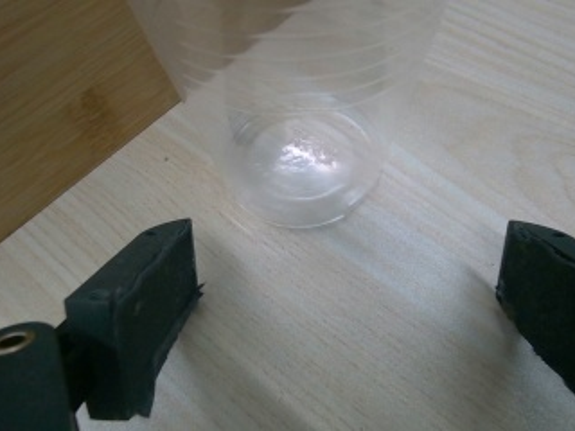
Need depth of the cup at [306, 135] from the camera.

~0.107 metres.

Estimate the camera's range to the box wall at [20, 115].

~0.101 metres.

Check if the spot at pixel [545, 133] is closer to camera than the spot at pixel [417, 394]. Write 1 for yes and 0 for no.

0

Range to the spot at pixel [367, 209]?

~0.115 metres.

I want to know how far the box wall at [20, 115] is from the spot at pixel [24, 194].

~0.024 metres.

What's the depth of the spot at pixel [322, 250] in this frame?

~0.109 metres.

Find the distance between the spot at pixel [290, 374] and the camera.

~0.094 metres.

In this image, is the spot at pixel [24, 194] over 0.08 metres away from the camera? Write 1 for yes and 0 for no.

1

